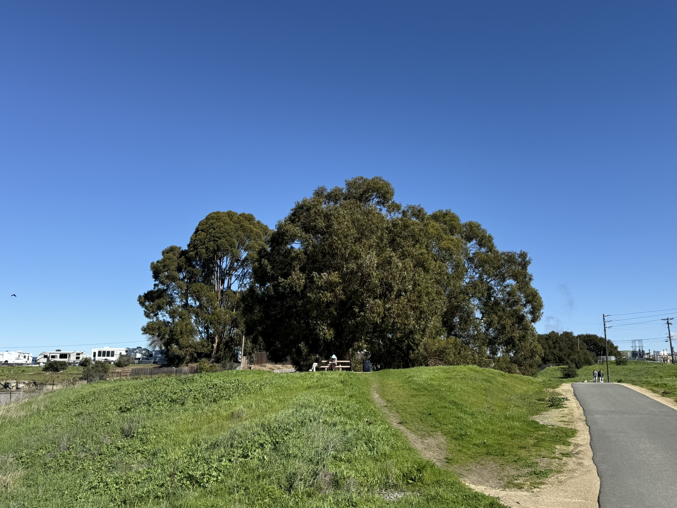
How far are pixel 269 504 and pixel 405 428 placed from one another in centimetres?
649

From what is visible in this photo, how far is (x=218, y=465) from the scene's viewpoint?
34.5 ft

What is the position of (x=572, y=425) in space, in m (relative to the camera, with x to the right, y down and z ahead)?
(7.26, 5.33, 15.48)

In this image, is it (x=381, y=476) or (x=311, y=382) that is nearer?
(x=381, y=476)

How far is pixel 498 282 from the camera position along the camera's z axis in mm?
46188

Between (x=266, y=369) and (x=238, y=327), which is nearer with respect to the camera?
(x=266, y=369)

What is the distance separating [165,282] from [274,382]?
36943 millimetres

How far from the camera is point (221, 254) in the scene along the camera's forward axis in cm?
5453

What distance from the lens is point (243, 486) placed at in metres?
9.49

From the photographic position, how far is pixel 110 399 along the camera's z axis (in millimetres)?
21500

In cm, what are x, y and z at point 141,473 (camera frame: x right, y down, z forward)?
(-433, 483, 1095)

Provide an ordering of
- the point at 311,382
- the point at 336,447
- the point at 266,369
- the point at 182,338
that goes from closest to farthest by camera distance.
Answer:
1. the point at 336,447
2. the point at 311,382
3. the point at 266,369
4. the point at 182,338

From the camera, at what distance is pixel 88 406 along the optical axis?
21.0 metres

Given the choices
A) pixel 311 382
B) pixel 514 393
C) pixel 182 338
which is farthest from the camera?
pixel 182 338

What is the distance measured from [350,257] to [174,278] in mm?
29848

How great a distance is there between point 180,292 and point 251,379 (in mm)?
34518

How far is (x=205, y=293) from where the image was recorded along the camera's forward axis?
5231 cm

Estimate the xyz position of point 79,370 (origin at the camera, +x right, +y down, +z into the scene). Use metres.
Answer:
(-35.20, 15.86, 67.81)

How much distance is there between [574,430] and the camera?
14.6m

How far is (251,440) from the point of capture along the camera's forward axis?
11.7m

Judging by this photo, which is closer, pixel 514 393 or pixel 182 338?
pixel 514 393

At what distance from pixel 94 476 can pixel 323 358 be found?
70.7 feet

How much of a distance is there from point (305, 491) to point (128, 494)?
3.62m
